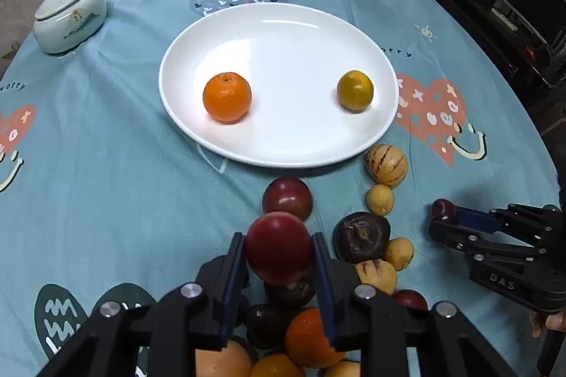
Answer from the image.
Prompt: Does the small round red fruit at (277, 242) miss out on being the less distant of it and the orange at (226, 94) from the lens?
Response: No.

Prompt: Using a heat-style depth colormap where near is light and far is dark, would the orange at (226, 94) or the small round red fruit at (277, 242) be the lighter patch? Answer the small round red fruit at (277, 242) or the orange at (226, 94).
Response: The small round red fruit.

